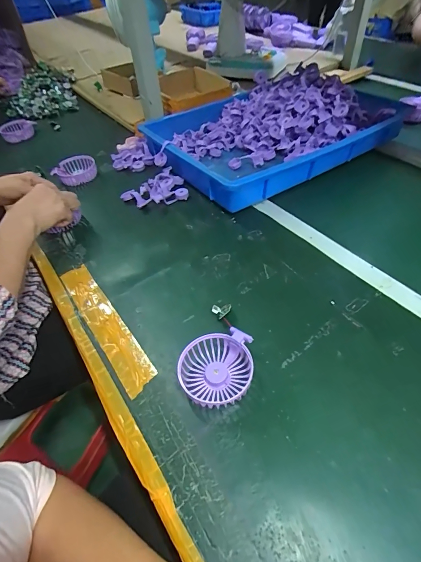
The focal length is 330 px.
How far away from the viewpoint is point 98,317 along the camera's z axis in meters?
0.49

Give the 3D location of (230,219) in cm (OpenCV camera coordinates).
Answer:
(3.8, -11.5, 61.6)

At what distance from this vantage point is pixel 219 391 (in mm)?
406

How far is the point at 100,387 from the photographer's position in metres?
0.42

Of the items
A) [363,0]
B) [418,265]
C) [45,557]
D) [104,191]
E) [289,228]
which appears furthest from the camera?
[363,0]

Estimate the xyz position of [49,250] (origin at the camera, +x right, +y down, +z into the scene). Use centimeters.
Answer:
(-30.0, -5.6, 60.8)

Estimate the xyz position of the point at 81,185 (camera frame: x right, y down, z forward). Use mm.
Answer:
(-295, -219, 747)

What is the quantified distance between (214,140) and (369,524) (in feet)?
2.44

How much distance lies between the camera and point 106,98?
1034 mm

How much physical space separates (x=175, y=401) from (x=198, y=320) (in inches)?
4.78

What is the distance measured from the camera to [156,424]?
0.39m

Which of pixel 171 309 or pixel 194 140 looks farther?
pixel 194 140

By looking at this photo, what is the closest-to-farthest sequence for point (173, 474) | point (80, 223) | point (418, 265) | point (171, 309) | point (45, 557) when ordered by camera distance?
point (45, 557) → point (173, 474) → point (171, 309) → point (80, 223) → point (418, 265)

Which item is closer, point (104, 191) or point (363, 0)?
point (104, 191)

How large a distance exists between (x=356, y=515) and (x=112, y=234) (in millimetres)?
559

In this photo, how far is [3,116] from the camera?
103.0 centimetres

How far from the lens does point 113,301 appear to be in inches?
20.21

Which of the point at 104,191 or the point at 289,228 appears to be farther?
the point at 104,191

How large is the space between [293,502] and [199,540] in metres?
0.10

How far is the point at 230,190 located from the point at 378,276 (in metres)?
0.28

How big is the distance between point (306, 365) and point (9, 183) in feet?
2.08

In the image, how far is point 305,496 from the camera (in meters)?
0.33

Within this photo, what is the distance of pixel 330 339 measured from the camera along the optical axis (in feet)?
1.43
